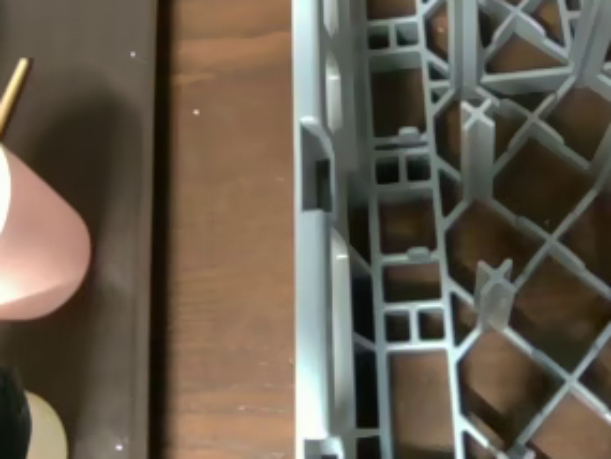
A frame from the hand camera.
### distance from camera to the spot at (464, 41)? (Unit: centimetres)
about 26.3 cm

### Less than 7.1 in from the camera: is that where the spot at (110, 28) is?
no

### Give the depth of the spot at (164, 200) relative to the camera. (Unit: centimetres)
about 34.0 cm

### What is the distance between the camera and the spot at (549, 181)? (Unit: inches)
about 11.5 in

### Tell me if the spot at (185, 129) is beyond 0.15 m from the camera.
yes

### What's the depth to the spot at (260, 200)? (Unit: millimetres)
about 329 mm

